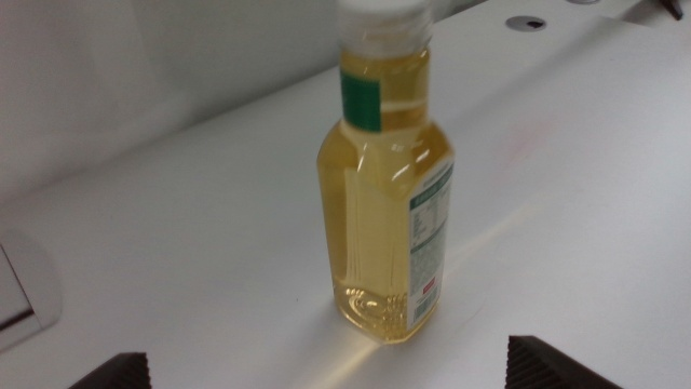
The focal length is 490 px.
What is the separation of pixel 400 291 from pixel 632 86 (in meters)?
0.365

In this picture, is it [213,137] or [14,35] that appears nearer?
[14,35]

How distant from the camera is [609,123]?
17.26 inches

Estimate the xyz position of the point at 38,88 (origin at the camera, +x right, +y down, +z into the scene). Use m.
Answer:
(-0.232, -0.081, 0.372)

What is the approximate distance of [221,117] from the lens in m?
0.505

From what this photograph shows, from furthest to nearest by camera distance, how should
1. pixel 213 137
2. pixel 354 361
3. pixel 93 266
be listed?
pixel 213 137, pixel 93 266, pixel 354 361

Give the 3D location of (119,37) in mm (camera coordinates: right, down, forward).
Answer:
(-178, -125, 390)

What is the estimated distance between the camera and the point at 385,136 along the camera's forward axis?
21.2cm

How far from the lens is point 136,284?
0.355 meters

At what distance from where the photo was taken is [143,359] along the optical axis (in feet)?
0.354

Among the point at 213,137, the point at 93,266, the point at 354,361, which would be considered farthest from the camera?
the point at 213,137

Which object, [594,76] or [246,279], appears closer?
[246,279]

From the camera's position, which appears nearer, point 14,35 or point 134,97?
point 14,35

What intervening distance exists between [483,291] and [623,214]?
13.0cm

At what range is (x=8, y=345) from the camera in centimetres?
32.1

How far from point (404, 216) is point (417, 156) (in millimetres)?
29

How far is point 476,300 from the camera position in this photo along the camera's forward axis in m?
0.313

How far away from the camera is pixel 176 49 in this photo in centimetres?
43.0

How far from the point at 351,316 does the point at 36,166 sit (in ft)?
0.969

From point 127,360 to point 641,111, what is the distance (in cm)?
48.3

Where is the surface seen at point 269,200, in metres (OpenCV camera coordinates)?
(-0.063, 0.005, 0.407)

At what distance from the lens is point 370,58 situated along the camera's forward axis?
0.624ft

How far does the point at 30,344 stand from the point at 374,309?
8.92 inches
